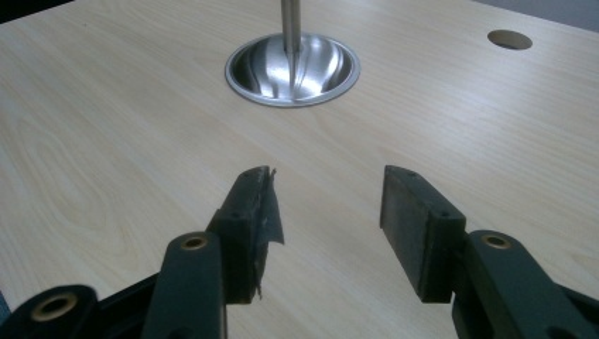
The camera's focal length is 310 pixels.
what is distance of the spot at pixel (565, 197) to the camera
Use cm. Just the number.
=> 22.8
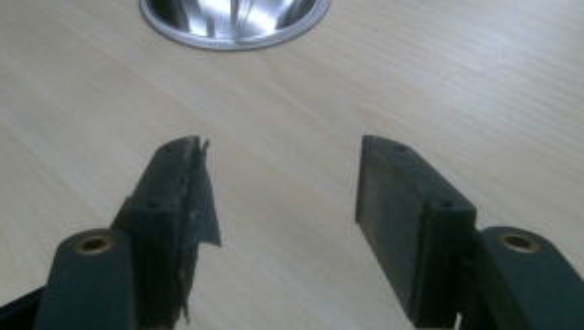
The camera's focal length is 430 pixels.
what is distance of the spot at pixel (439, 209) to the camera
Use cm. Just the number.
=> 7.4
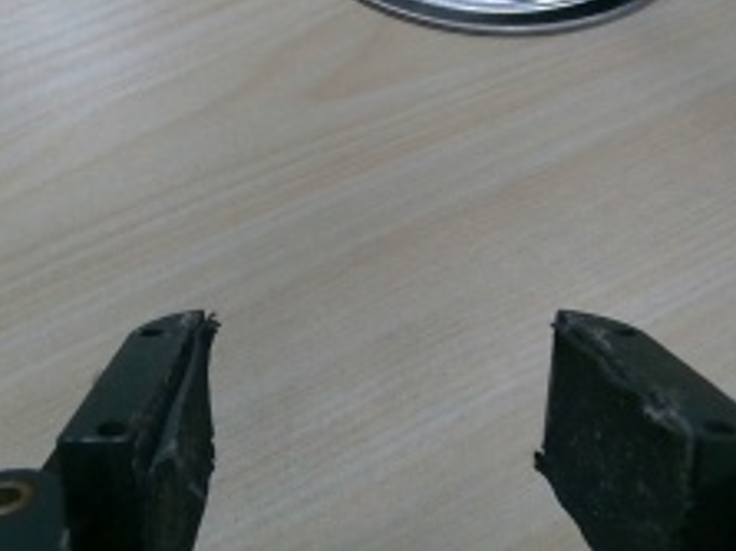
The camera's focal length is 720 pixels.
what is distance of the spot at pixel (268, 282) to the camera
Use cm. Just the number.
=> 18.3
